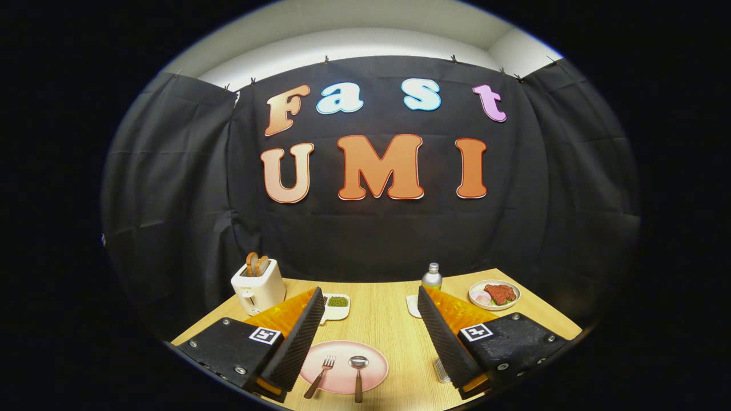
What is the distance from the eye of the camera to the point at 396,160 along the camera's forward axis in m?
0.695

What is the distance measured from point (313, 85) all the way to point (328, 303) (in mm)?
1048

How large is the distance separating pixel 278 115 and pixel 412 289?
104.6 centimetres

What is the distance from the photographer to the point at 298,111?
69.3 cm

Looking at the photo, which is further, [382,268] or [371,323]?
[382,268]

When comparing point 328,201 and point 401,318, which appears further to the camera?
point 328,201

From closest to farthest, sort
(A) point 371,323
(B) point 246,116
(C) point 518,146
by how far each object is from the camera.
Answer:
(A) point 371,323
(C) point 518,146
(B) point 246,116

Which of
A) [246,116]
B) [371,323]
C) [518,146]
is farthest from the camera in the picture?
[246,116]

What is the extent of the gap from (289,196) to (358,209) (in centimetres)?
31.4

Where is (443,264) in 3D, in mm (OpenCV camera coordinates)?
(331, 257, 755)

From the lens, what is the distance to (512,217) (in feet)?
2.261

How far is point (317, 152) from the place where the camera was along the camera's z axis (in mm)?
723

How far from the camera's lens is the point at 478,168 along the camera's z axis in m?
0.670

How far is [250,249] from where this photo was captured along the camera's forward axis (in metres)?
0.848

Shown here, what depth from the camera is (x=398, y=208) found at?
2.410 ft

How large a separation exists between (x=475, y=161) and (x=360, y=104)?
55.4 cm

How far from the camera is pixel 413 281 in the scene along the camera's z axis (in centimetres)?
69.0

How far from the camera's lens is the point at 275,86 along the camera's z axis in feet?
2.194

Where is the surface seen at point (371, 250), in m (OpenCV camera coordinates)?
(0.012, 0.181, 0.775)

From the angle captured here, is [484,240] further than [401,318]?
Yes

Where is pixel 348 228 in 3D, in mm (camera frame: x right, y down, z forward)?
(-85, 72, 770)

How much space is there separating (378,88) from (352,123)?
234 mm

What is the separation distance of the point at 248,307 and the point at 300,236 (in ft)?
1.518
